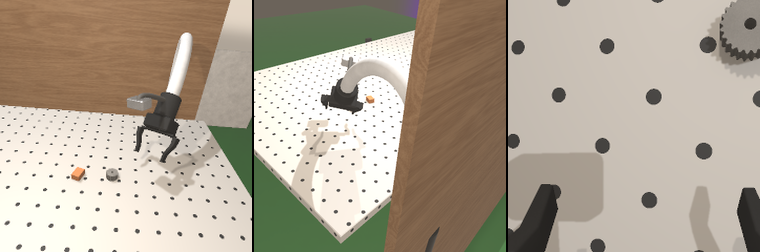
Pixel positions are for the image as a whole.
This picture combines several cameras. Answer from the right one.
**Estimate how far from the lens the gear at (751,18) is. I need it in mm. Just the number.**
180

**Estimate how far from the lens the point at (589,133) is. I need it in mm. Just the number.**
223

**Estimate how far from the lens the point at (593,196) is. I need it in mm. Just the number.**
220

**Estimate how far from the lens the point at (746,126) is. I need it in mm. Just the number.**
197

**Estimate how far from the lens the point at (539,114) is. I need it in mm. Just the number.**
232

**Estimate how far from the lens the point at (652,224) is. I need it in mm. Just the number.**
210

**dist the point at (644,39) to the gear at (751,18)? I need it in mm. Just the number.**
69

